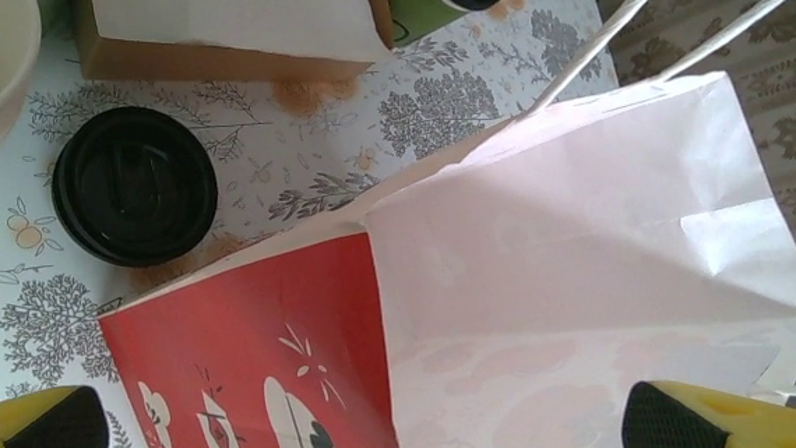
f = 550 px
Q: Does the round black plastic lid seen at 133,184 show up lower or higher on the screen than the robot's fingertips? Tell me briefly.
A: In the image, the round black plastic lid seen at 133,184 appears higher than the robot's fingertips.
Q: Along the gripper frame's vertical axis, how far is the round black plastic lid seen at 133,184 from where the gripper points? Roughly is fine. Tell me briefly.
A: It's 53 millimetres down.
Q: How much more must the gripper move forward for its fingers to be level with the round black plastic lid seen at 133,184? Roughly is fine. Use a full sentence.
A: Depth-wise, along the approach, the round black plastic lid seen at 133,184 lies in front of the fingers by 222 millimetres.
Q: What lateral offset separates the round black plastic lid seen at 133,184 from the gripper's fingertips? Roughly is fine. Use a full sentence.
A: Measured sideways from the fingers, the position of the round black plastic lid seen at 133,184 is 131 millimetres left.
